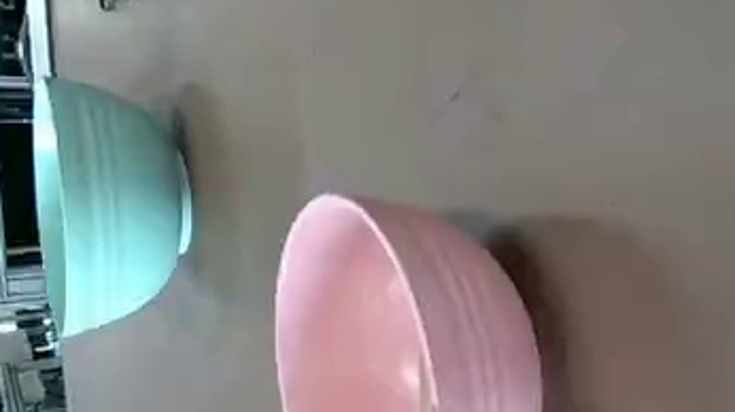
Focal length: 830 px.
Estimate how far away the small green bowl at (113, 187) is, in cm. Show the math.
Real size ≈ 16.5 cm
Edges: (101, 91), (126, 314)
Size in the image = √((126 − 101)² + (314 − 91)²) = 224 px
Distance from the camera = focal length × real size / size in the image = 830 × 16.5 / 224 = 61.1 cm
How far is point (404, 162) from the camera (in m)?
0.33
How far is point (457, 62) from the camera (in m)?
0.29
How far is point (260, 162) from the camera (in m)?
0.49
